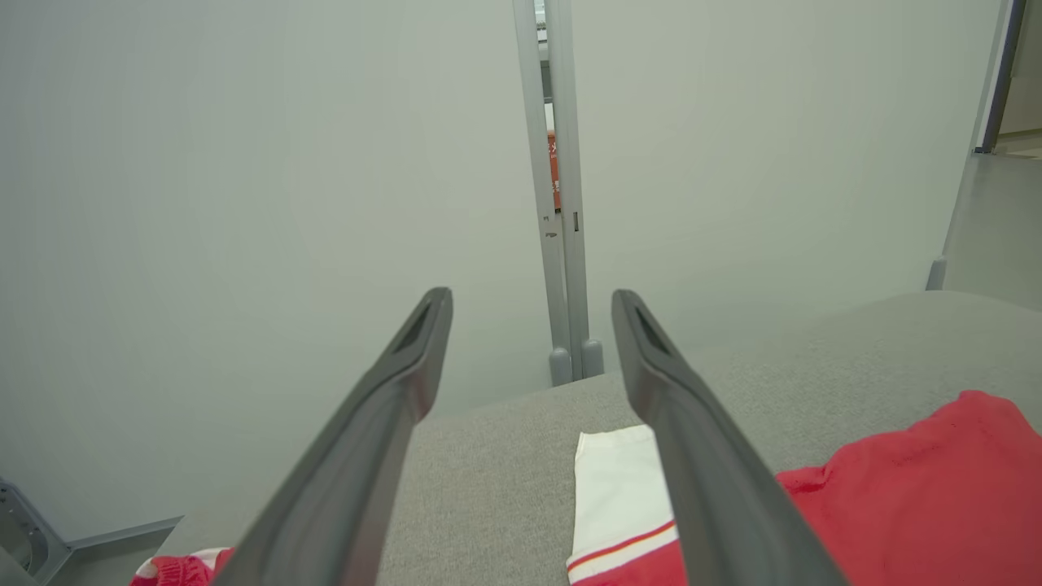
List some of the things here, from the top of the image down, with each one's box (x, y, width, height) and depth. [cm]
1. white partition panel: [0, 0, 551, 540], 55.7 cm
2. white partition panel: [562, 0, 439, 370], 73.4 cm

